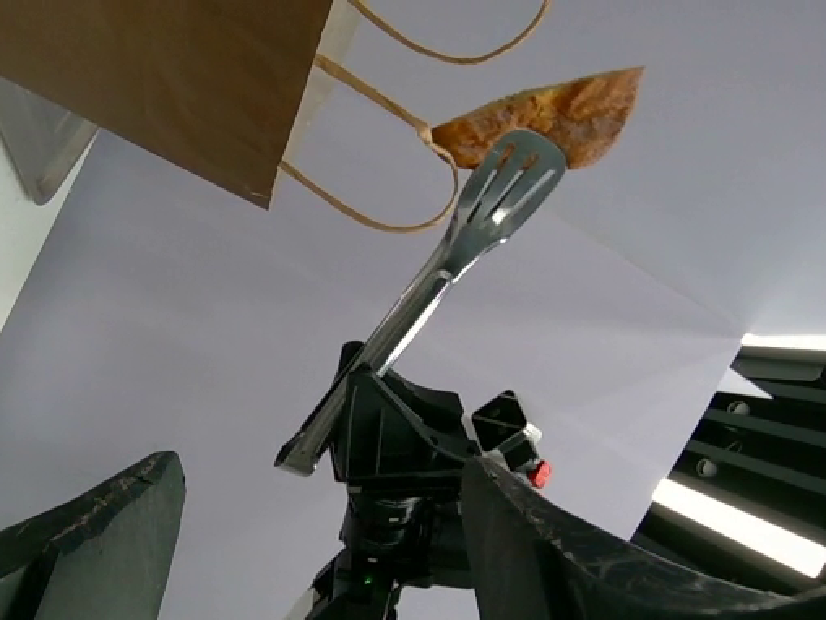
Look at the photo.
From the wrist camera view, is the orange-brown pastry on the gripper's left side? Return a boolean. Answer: false
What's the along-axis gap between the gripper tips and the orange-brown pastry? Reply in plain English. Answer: 21.6 centimetres from the fingertips.
